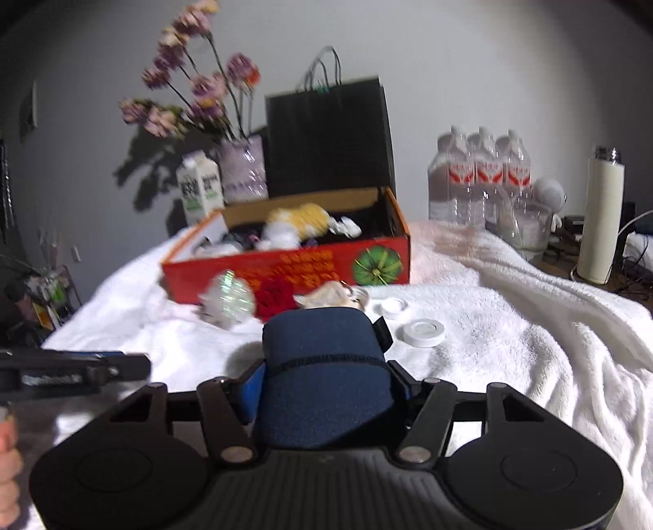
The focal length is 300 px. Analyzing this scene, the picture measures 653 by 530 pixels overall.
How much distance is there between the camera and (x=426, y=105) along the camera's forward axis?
532 millimetres

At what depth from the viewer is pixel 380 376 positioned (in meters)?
0.110

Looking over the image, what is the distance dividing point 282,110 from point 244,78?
4.32 inches

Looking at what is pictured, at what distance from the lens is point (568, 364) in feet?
0.592

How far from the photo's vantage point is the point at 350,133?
0.520 meters

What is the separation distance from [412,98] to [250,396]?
65.9cm

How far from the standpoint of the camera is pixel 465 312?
0.959 feet

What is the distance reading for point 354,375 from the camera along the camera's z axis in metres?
0.108

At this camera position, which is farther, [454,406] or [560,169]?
[560,169]

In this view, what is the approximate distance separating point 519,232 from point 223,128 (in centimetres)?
61.4

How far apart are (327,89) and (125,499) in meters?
0.641

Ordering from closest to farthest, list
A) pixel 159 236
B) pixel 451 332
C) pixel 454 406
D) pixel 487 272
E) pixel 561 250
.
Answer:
pixel 454 406
pixel 451 332
pixel 487 272
pixel 561 250
pixel 159 236

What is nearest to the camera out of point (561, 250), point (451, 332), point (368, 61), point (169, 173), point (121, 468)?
point (121, 468)

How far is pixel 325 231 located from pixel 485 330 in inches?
11.80

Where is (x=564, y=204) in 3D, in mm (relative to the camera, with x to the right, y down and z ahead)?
(495, -189, 475)

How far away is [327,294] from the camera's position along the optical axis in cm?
29.1

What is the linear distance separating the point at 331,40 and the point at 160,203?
0.731 m

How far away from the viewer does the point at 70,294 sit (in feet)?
4.512

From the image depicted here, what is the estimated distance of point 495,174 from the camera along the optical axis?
51.6 cm

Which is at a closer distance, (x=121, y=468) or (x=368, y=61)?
(x=121, y=468)

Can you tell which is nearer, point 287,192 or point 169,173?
point 287,192

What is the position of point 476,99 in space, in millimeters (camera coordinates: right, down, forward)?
(310, -410, 487)

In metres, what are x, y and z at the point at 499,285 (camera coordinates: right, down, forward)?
(0.188, -0.009, 0.296)
